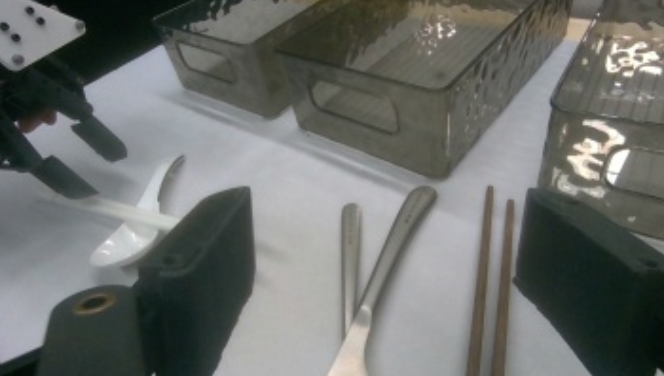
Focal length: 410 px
Find the real distance, not the image one, between the knife at (x=384, y=270) and the fork handle at (x=351, y=249). (in cm) A rough figure will do.
3 cm
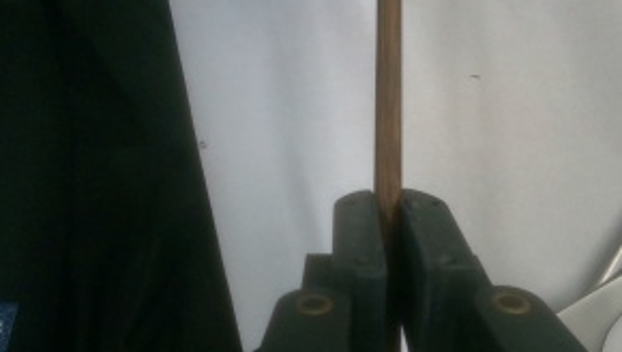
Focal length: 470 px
Find the real distance, not the image one, between the chopstick at (x=389, y=67) and the spot at pixel (x=282, y=76). (in cm) A rough figure will do.
9 cm
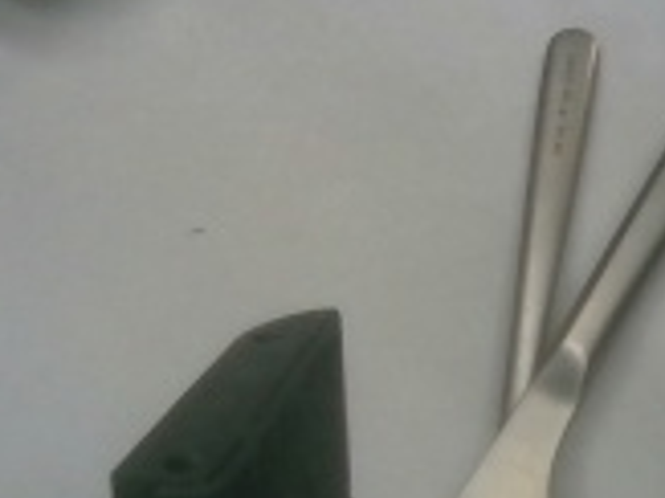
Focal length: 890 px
Find the real distance, not the image one, between the knife at (x=569, y=402) and the fork at (x=552, y=165). (in cm) A rough figure will do.
6 cm
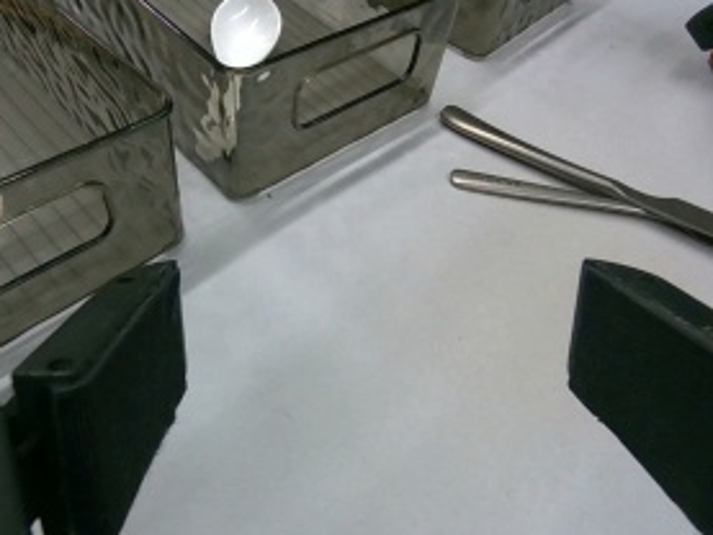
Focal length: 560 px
Find the real distance, not the image one, between the spot at pixel (x=225, y=430) and the spot at pixel (x=351, y=266). (in cm) A rough figure will do.
9 cm
